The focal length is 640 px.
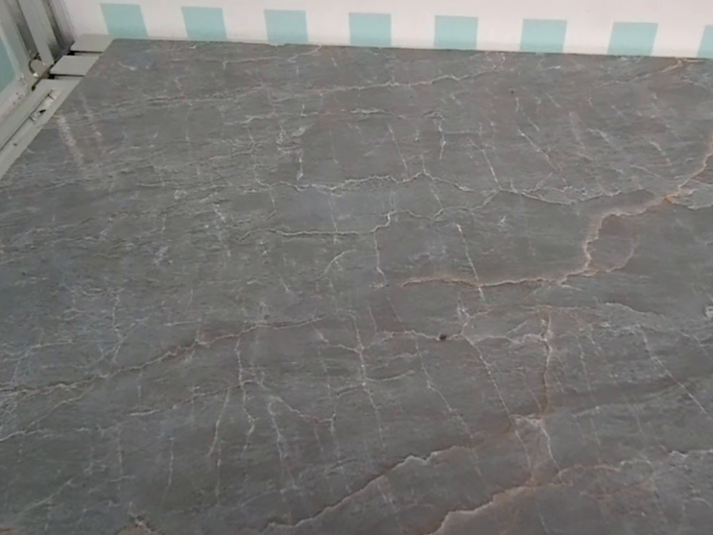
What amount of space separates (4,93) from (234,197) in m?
0.24

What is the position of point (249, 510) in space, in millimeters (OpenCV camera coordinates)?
(-34, 72, 214)

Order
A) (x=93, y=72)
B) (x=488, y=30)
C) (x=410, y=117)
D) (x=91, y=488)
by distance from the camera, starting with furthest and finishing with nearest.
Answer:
(x=488, y=30) > (x=93, y=72) > (x=410, y=117) > (x=91, y=488)

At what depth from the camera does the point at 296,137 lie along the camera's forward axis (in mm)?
346

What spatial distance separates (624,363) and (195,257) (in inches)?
7.23

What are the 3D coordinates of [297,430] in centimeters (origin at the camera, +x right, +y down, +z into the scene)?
(-2.0, 5.3, 23.2)

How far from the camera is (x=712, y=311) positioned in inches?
9.98

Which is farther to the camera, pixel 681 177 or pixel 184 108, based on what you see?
pixel 184 108

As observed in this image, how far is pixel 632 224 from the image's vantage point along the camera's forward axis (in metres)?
0.29

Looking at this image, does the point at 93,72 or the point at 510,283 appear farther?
the point at 93,72

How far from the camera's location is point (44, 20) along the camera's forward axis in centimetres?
45.3

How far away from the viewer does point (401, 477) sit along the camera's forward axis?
217 millimetres

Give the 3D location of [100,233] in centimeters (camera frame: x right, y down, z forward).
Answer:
(-11.8, -1.6, 30.6)

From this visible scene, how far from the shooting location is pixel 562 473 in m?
0.21

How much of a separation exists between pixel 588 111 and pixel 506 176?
0.07 m

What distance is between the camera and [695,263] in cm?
27.0

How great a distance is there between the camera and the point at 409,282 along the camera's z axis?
27.4cm

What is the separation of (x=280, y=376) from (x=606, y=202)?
0.17m

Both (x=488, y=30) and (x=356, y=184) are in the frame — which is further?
(x=488, y=30)

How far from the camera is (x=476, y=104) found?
360 mm

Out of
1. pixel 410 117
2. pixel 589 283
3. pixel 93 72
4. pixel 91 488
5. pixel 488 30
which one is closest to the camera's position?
pixel 91 488

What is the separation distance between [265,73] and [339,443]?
240 mm

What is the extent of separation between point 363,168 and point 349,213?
32 mm
